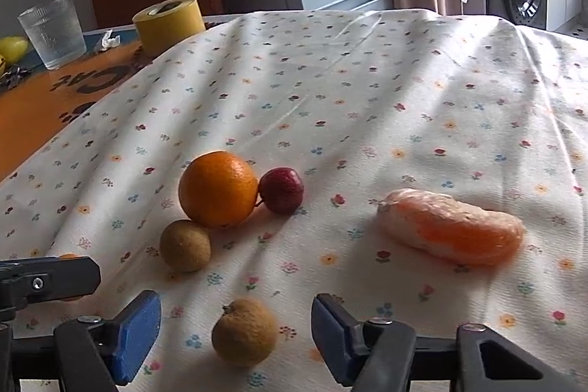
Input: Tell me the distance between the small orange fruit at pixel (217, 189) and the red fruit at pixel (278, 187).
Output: about 33 mm
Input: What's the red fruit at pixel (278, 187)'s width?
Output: about 23 mm
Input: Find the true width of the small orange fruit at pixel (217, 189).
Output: about 41 mm
